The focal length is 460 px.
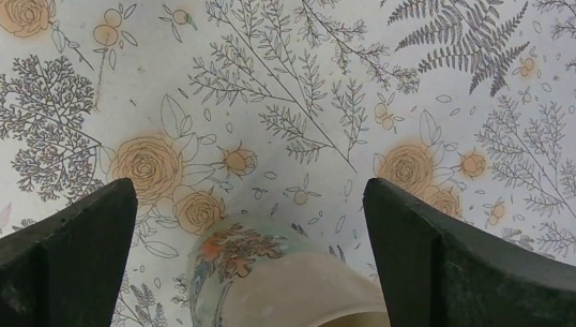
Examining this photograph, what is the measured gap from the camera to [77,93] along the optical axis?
24.0cm

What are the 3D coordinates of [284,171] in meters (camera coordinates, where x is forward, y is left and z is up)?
(0.291, 0.003, -0.004)

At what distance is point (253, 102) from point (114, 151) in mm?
85

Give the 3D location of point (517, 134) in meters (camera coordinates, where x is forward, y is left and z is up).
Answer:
(0.352, -0.168, 0.022)

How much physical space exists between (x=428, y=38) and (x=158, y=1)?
0.177 meters

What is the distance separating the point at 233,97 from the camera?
27.1cm

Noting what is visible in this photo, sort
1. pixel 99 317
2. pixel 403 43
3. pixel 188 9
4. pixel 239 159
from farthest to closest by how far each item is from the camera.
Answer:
1. pixel 403 43
2. pixel 239 159
3. pixel 188 9
4. pixel 99 317

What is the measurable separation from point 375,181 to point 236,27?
154 mm

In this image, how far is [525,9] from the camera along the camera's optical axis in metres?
0.333

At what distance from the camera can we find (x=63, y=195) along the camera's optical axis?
0.247m

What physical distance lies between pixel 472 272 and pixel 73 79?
22.3cm

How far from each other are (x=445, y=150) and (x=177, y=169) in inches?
7.32

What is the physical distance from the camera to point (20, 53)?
226 mm

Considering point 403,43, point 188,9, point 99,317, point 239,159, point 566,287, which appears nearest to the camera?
point 566,287

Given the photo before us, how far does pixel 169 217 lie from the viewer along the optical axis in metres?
0.271

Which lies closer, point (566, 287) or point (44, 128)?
point (566, 287)

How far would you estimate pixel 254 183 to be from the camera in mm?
286

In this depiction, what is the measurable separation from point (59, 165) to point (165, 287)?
95 mm

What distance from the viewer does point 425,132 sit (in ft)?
1.060

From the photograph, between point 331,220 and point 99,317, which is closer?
point 99,317

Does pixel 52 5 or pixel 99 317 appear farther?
pixel 52 5

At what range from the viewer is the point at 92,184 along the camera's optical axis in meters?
0.252

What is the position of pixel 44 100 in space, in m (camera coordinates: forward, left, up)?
(0.234, 0.130, 0.033)
